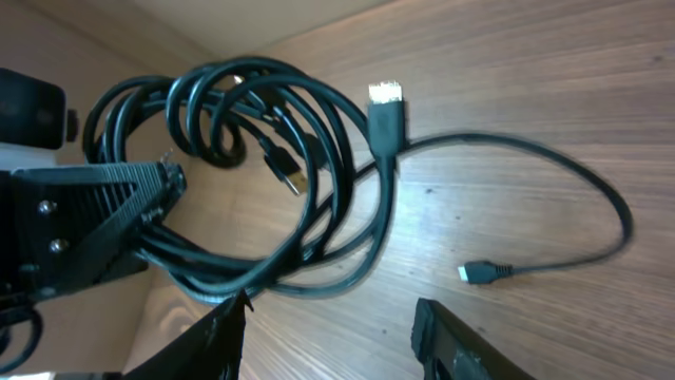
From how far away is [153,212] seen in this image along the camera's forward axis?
0.174 meters

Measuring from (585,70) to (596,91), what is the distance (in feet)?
0.081

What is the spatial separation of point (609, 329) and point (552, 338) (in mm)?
39

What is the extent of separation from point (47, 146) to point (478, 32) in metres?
0.426

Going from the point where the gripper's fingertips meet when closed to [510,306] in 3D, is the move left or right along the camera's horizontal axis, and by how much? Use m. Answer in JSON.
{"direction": "right", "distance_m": 0.156}

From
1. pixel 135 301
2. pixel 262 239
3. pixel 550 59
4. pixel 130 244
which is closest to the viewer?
pixel 130 244

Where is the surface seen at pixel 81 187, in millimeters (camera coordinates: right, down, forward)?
(-126, -1, 169)

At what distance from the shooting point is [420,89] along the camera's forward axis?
0.434 metres

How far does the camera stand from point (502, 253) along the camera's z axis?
315 millimetres

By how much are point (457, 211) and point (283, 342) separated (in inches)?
11.61

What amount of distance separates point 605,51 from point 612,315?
0.227 meters

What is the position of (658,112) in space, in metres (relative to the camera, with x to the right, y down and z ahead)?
(0.257, -0.061, 0.268)

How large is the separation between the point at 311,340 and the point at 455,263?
0.214 m

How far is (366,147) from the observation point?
0.467 meters

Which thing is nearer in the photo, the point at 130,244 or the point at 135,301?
the point at 130,244

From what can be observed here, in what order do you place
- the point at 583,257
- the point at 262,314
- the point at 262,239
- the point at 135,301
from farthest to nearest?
the point at 135,301, the point at 262,239, the point at 262,314, the point at 583,257

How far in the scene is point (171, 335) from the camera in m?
0.677

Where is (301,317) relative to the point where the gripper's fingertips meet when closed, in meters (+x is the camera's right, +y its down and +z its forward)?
(-0.044, 0.137, 0.364)

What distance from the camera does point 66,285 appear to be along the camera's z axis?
166 mm

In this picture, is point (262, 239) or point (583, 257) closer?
point (583, 257)

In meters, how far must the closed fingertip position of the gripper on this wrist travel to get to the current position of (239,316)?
0.025

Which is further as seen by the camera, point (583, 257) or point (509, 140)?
point (509, 140)

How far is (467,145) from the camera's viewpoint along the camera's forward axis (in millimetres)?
369

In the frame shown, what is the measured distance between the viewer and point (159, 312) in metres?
0.739

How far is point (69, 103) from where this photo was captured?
670 millimetres

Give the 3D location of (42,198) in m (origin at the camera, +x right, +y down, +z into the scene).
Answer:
(-0.143, 0.005, 0.166)

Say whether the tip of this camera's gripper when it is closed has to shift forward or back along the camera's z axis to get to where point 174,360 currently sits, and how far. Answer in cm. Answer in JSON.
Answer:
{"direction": "back", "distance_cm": 3.5}
